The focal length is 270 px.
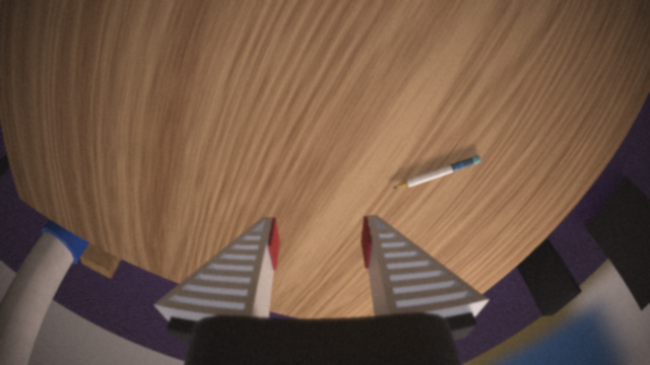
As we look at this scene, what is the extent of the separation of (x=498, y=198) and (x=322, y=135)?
221 mm

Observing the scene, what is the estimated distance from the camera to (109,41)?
5.95 inches

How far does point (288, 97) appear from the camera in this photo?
19.8cm

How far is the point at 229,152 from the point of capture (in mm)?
223

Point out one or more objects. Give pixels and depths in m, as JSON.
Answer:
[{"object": "pen", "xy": [440, 171], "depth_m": 0.235}]

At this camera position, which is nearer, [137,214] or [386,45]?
[386,45]

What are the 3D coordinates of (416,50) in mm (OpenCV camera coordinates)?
(70, -101, 177)

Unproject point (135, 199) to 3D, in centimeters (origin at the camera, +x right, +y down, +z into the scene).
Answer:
(-21.7, 1.9, 25.0)

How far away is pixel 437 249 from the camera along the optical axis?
0.314 metres

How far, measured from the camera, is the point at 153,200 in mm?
251

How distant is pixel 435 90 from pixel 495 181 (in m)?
0.137

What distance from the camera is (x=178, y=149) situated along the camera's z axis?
0.218 m

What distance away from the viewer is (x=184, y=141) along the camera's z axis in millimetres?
214

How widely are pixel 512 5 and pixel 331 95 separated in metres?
0.180

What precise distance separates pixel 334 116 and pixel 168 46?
5.86 inches

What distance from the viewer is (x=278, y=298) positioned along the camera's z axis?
36.5cm

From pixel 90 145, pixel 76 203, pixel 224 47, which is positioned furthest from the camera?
pixel 76 203
